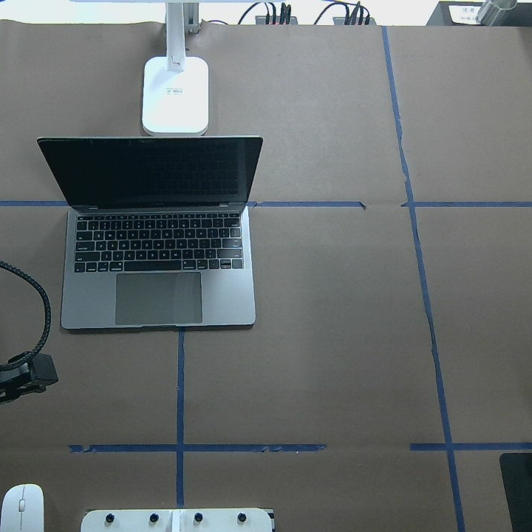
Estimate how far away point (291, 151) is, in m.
0.937
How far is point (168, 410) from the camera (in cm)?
77.6
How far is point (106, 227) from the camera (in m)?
0.866
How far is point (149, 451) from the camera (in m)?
0.757
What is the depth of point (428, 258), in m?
0.862
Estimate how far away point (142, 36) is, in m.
1.024
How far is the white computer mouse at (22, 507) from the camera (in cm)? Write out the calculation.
Opposite edges: (1, 507), (44, 507)
Physical size ≈ 5.9 cm
Size in pixels = 44 - 1 = 43 px
Focal length ≈ 520 px
Distance from the camera = focal length × physical size / size in pixels = 520 × 5.9 / 43 = 71.3 cm
